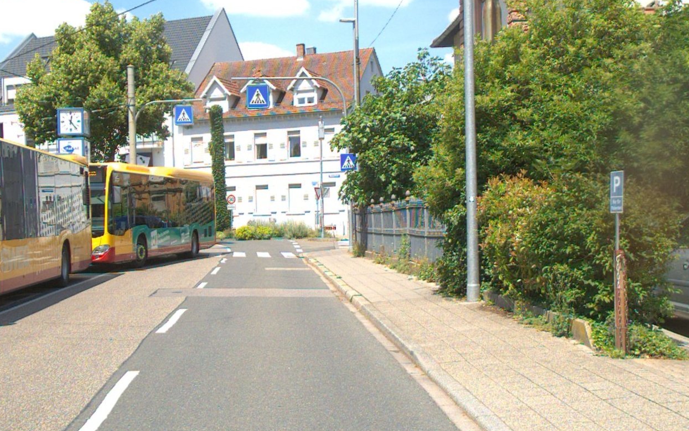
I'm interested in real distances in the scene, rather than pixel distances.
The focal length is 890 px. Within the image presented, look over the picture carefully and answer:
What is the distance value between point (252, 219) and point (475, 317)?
47.0m

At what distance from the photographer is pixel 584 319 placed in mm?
9950

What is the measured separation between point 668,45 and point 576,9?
1510 millimetres

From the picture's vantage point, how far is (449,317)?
12415mm

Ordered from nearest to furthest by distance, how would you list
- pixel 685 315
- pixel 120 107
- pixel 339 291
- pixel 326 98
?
pixel 685 315, pixel 339 291, pixel 120 107, pixel 326 98

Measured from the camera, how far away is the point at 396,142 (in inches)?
1040

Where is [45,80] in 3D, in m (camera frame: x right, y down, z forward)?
(-14.70, -6.33, 42.97)

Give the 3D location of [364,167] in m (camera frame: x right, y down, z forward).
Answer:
(0.65, -1.47, 29.08)

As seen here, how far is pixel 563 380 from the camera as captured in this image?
26.3ft

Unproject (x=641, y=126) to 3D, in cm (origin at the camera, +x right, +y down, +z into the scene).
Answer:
(455, -130, 1410)

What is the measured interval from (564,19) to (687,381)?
749cm

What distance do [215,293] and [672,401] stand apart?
12.1 meters

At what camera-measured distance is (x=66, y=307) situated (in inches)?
598

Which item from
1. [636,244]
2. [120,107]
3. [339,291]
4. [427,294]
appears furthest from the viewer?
[120,107]

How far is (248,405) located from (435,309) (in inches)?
249

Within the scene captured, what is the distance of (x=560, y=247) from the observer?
10.3 m

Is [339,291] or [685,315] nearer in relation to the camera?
[685,315]

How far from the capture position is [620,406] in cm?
698

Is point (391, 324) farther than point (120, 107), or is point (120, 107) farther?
point (120, 107)

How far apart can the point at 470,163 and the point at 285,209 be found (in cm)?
5033

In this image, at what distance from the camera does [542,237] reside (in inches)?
419

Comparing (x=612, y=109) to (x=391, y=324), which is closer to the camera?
(x=391, y=324)

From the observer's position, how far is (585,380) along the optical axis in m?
7.91
